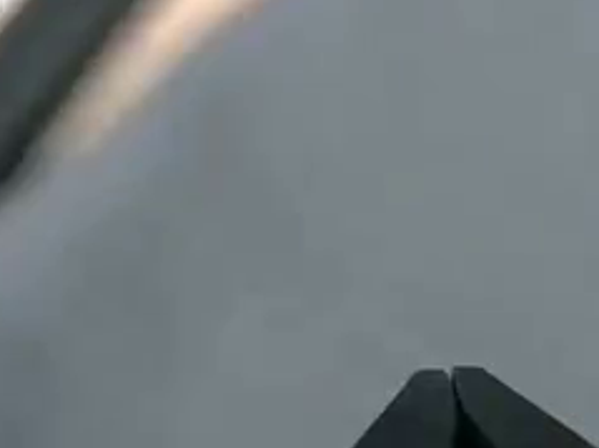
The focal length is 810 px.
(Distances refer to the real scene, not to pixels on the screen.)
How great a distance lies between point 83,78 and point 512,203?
0.10 meters

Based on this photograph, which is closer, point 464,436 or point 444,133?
point 464,436

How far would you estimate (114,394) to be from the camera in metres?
0.18

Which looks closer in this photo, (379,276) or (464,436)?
(464,436)

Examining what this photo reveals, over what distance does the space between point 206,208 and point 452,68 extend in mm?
67

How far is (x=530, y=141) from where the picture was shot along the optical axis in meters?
0.19

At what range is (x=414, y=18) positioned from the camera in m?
0.20

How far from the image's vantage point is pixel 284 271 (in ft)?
0.60

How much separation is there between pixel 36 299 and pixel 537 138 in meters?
0.12

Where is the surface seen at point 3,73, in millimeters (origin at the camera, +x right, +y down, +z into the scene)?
(-69, -35, 198)

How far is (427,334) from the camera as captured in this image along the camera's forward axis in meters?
0.18

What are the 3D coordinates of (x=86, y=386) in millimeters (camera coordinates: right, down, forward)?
(-46, 36, 178)

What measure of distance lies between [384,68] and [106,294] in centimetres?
8.3

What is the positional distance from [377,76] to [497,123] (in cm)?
3.1

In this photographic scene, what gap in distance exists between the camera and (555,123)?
19.1 centimetres

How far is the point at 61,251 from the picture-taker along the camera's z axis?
0.609 ft

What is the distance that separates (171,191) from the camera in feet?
0.62

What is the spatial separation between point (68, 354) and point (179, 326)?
0.081 feet

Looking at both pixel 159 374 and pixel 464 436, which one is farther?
pixel 159 374

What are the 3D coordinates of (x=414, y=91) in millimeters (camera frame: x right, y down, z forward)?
(28, -31, 193)

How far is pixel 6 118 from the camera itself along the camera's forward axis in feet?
0.64
